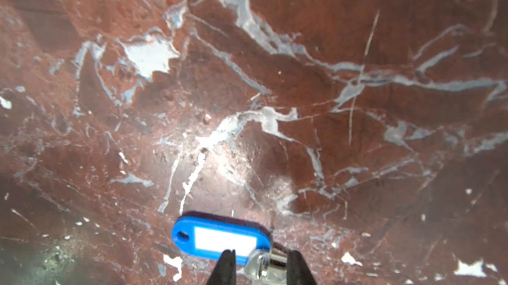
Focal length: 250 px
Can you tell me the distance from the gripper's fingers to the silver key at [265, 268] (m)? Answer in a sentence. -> Distance from the claw tips to the silver key at [265, 268] is estimated at 0.026 m.
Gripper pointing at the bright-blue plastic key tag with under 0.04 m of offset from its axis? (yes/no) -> Yes.
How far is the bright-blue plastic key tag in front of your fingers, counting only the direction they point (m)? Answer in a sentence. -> The axial distance from the jaws to the bright-blue plastic key tag is 0.020 m.
